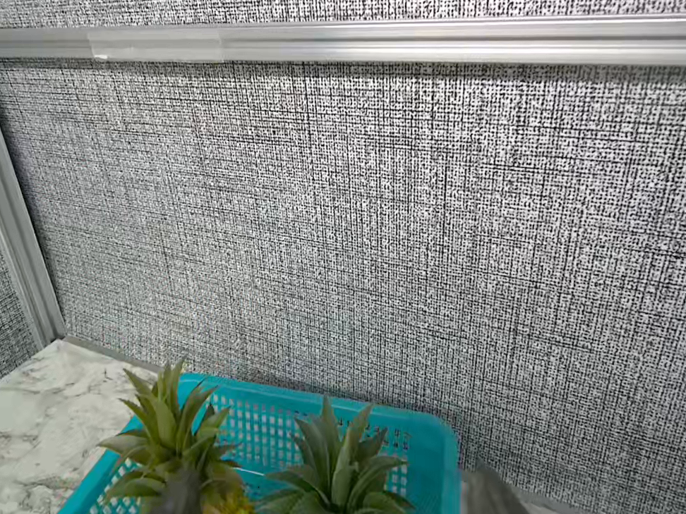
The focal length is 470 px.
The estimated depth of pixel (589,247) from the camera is 18 inches.
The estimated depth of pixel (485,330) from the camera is 21 inches.
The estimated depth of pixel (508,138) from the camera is 17 inches.
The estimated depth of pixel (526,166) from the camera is 18 inches.
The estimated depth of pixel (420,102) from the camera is 18 inches.
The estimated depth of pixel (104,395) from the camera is 30 inches.
